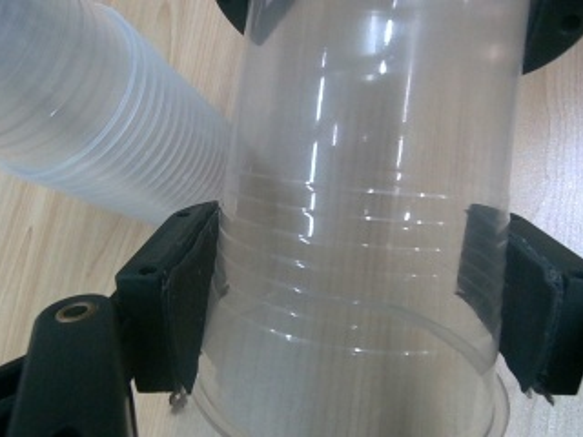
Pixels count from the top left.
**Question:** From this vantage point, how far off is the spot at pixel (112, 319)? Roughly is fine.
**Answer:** 7 cm

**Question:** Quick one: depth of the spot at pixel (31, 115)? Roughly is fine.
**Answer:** 12 cm

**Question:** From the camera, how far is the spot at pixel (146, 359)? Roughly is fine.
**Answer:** 8 cm

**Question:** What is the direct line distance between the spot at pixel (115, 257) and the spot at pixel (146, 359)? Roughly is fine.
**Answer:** 17 cm

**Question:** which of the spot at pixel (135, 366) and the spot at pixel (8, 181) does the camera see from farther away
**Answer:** The spot at pixel (8, 181)

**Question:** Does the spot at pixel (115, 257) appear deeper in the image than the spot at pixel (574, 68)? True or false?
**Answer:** True

